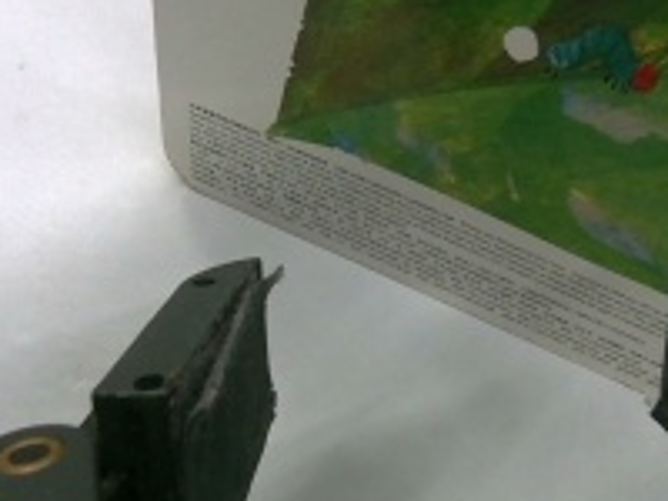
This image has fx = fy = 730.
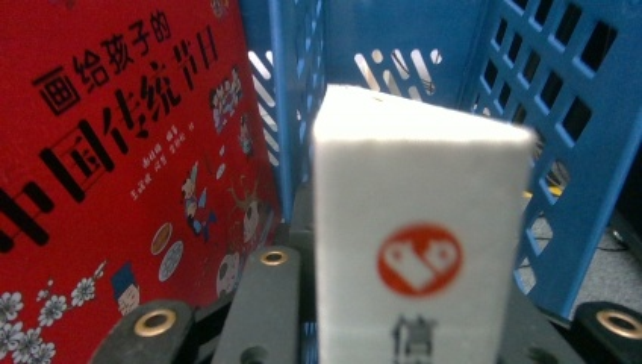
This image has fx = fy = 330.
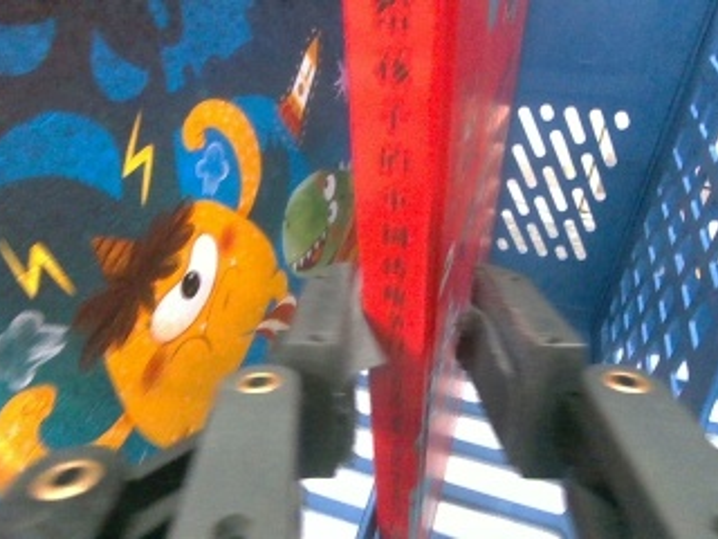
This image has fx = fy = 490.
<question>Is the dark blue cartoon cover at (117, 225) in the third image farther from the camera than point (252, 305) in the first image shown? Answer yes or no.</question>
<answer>yes</answer>
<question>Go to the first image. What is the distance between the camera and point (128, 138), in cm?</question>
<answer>17</answer>
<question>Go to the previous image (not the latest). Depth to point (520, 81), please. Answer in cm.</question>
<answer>13</answer>
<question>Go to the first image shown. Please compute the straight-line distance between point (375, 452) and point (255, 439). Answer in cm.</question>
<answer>5</answer>
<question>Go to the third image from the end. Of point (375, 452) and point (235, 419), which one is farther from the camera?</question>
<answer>point (375, 452)</answer>
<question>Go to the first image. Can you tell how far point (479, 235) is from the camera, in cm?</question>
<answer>14</answer>
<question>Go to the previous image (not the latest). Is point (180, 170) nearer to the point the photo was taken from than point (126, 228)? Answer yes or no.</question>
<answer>no</answer>
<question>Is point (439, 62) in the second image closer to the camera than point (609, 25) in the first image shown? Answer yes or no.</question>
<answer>no</answer>
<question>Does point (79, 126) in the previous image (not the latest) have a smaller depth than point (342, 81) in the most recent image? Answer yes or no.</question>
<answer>yes</answer>
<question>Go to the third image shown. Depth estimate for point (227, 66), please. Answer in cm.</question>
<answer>15</answer>
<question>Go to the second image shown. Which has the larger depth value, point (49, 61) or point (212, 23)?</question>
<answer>point (212, 23)</answer>
